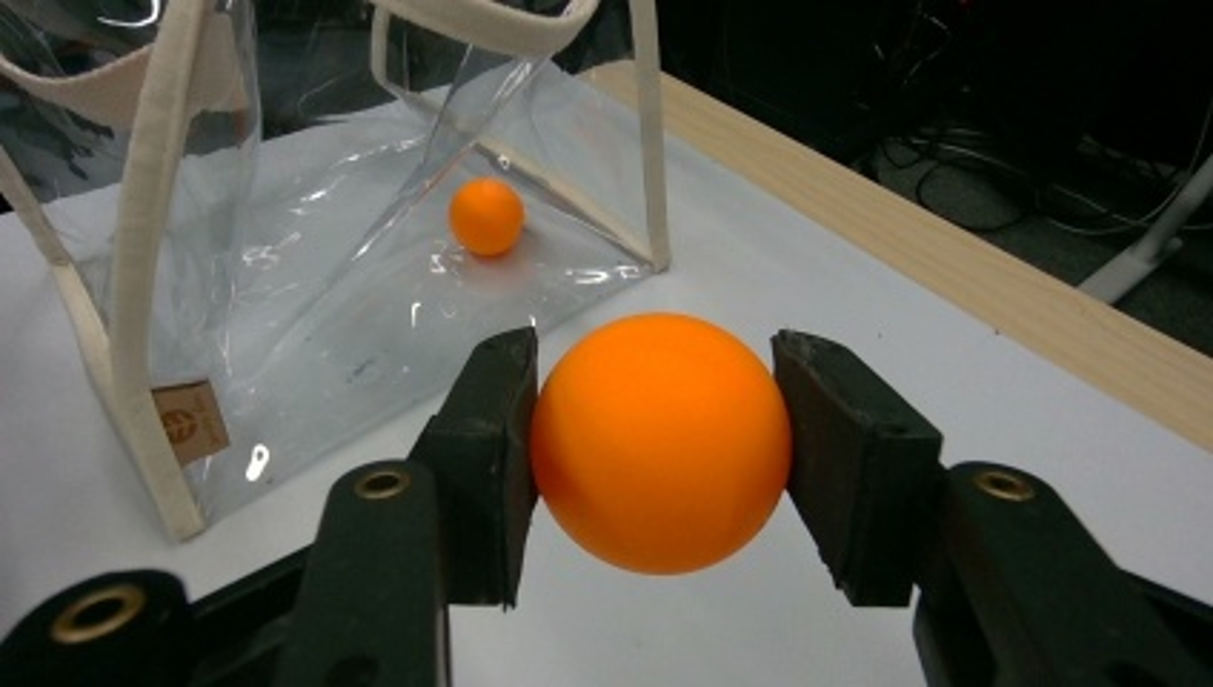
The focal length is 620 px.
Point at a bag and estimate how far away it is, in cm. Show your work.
Position in the image: (361, 284)
Opposite edges: (52, 269), (659, 269)
Apparent span = 659 - 52 = 607 px
Real span ~ 32.0 cm
Depth = focal length * real span / apparent span = 620 * 32.0 / 607 = 32.7 cm
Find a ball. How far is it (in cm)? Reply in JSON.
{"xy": [659, 439], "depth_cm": 8.0}
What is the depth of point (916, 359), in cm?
29.5
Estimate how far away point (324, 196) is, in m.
0.381
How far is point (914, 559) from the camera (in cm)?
7.4
